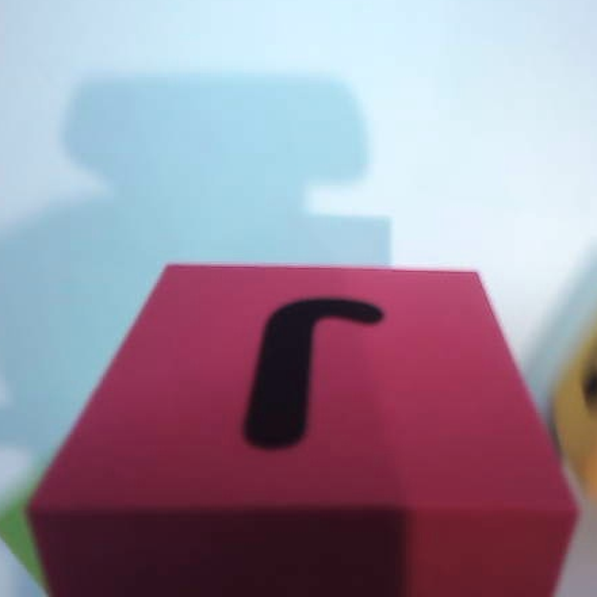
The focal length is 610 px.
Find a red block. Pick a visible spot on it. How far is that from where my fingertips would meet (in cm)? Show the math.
Where the fingertips would meet: at (325, 520), depth ≈ 9.5 cm
Red block: at (294, 431), depth ≈ 6.3 cm
Forward = object depth − fingertip depth = 6.3 − 9.5 = -3.2 cm
Right of the fingertips ≈ 0.0 cm
Down from the fingertips ≈ -2.2 cm
Total distance = √(forward² + right² + down²) = √((-3.2)² + 0.0² + (-2.2)²) = 3.9 cm
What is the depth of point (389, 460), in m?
0.061
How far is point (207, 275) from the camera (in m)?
0.096
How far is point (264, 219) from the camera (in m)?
0.177
